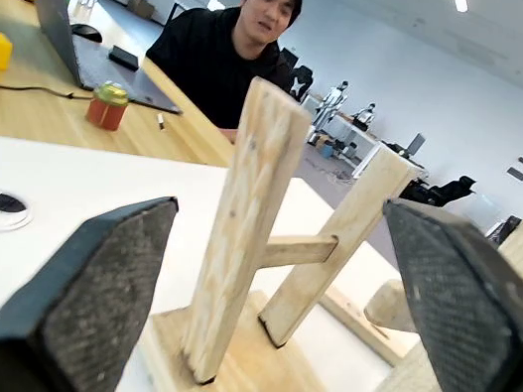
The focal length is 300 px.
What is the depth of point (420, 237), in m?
0.07
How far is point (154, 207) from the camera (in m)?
0.08
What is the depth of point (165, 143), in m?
0.60
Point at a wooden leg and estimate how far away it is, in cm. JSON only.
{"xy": [386, 176], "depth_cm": 25.7}
